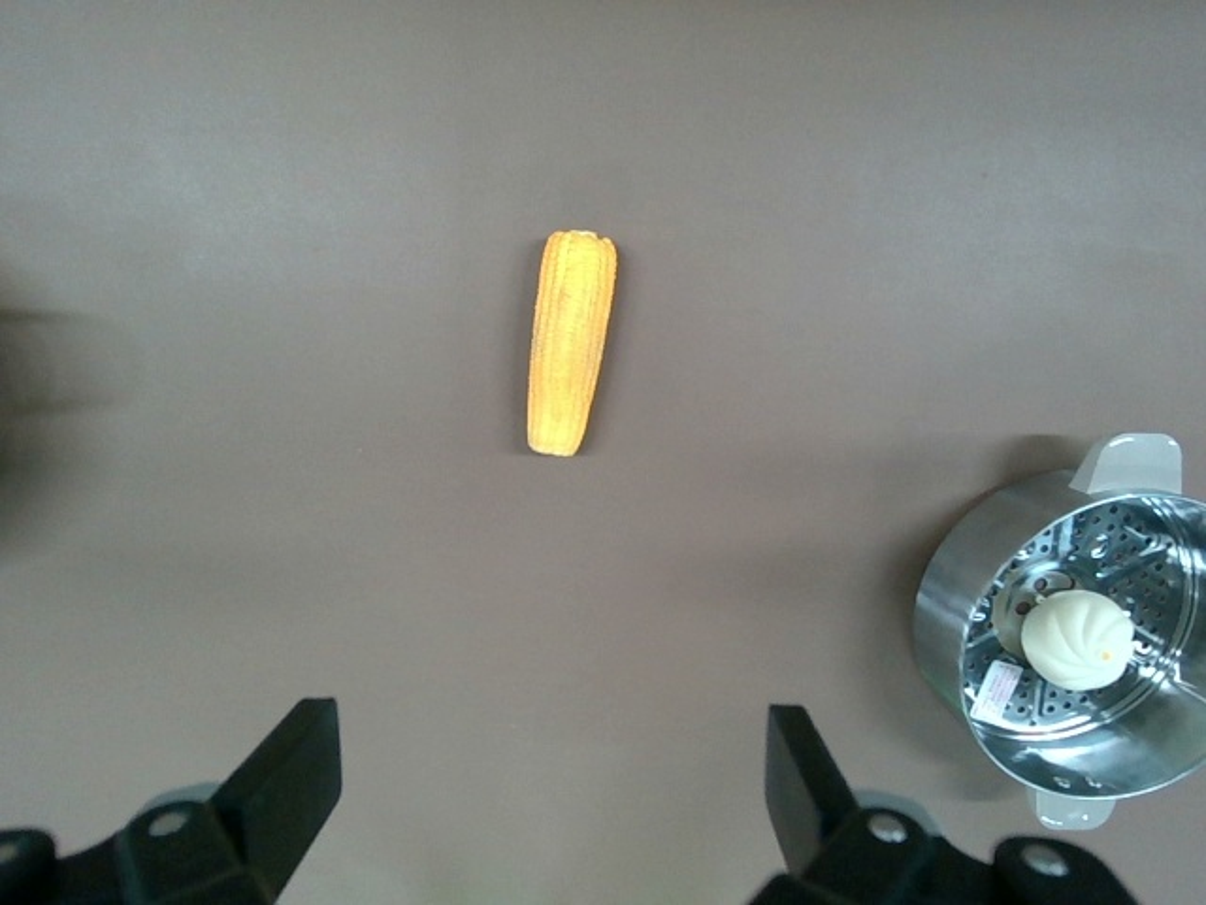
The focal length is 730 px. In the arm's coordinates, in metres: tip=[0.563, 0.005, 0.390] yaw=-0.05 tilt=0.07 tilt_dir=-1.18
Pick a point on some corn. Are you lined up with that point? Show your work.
Corn: pixel (575, 291)
Where the gripper would land: (572, 449)
Error right in the image ≈ 0.005 m
Error up in the image ≈ 0.108 m
Image right, in the arm's axes = (cos(yaw), sin(yaw)) = (cos(-0.05), sin(-0.05)) = (0.999, -0.050)
Image up, in the arm's axes = (-sin(yaw), cos(yaw)) = (0.050, 0.999)
Move = error right × image right + error up × image up = 0.005 × (0.999, -0.050) + 0.108 × (0.050, 0.999) = (0.010, 0.108) m
New position = tip + move = (0.563, 0.005) + (0.010, 0.108) = (0.573, 0.113) m
Distance to move = √(0.010² + 0.108²) = 0.108 m
Lined up (within 0.02 m)? 0.108 ≥ 0.02, so no
